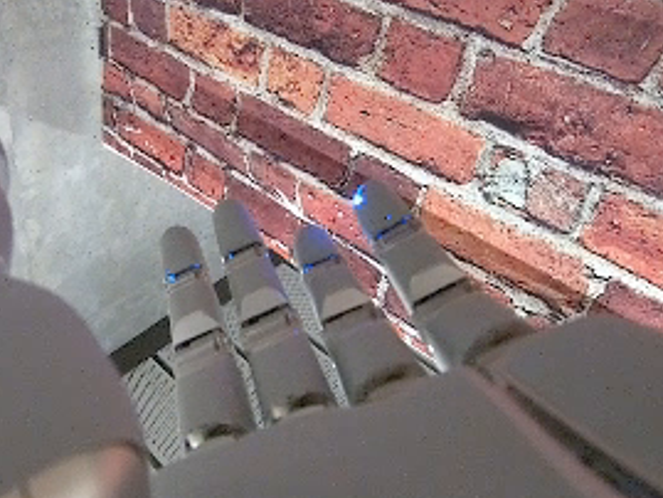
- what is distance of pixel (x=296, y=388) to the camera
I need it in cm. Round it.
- 12 centimetres.
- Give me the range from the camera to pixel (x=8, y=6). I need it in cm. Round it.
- 77 centimetres.
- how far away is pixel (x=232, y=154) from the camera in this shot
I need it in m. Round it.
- 0.80 metres.
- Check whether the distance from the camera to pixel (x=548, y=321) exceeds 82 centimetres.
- No.
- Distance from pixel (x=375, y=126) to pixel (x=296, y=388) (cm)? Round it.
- 56 centimetres.
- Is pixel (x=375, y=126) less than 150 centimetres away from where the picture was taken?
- Yes.
